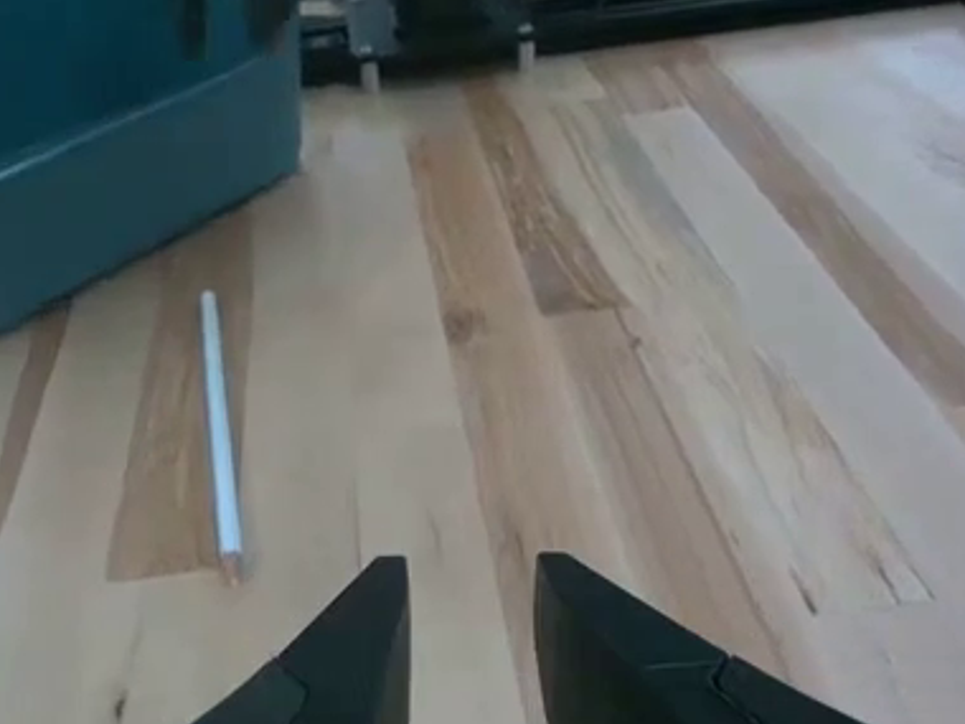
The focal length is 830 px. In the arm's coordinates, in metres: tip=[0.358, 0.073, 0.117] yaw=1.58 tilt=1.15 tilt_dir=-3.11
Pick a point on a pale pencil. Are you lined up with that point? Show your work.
Pale pencil: pixel (222, 425)
Going straight down, the gripper lands: below the picture
Gap right in the picture ≈ -0.089 m
Gap up in the picture ≈ 0.178 m
Picture right, in the arm's axes = (cos(yaw), sin(yaw)) = (cos(1.58), sin(1.58)) = (-0.009, 1.000)
Picture up, in the arm's axes = (-sin(yaw), cos(yaw)) = (-1.000, -0.009)
Move = gap right × picture right + gap up × picture up = -0.089 × (-0.009, 1.000) + 0.178 × (-1.000, -0.009) = (-0.177, -0.091) m
Goal = tip + move = (0.358, 0.073) + (-0.177, -0.091) = (0.181, -0.018) m
Length of the move = √((-0.177)² + (-0.091)²) = 0.199 m
Lined up (within 0.02 m)? 0.199 ≥ 0.02, so no
